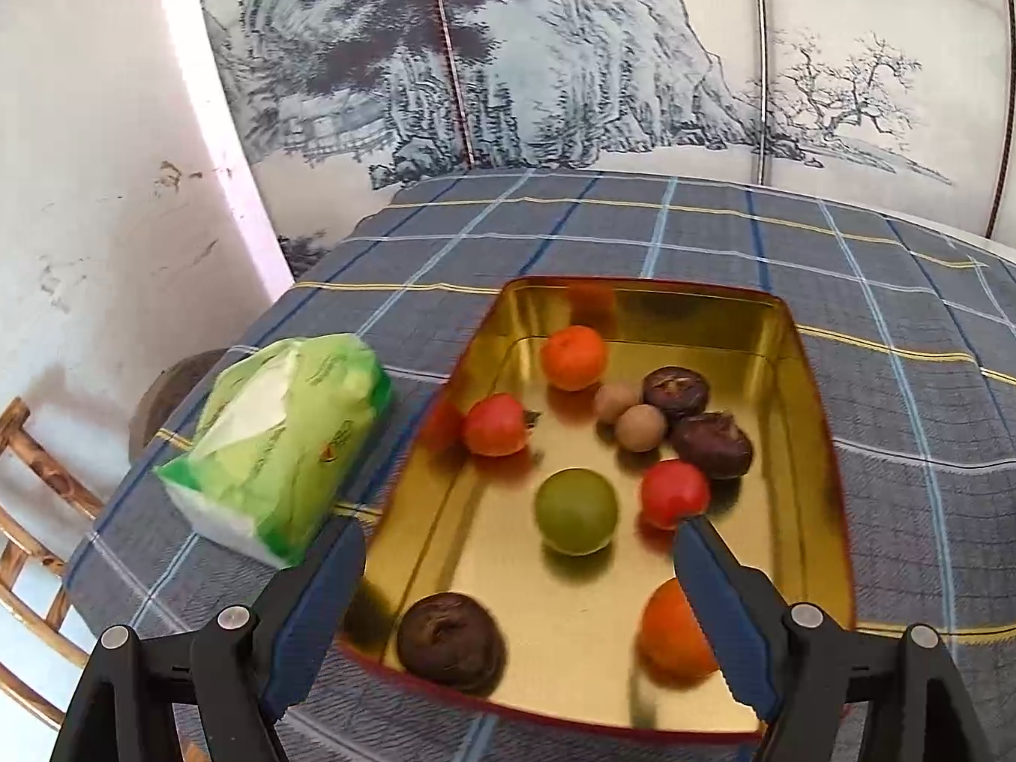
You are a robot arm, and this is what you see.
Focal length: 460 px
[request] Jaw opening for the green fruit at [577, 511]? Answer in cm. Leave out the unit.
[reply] 3.5
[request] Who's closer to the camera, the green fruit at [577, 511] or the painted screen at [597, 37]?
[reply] green fruit
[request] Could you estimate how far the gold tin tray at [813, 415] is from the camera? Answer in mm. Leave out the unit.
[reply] 186
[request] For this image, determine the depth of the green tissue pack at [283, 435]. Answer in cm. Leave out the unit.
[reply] 19.9
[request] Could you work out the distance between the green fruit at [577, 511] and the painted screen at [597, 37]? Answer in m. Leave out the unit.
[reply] 0.686
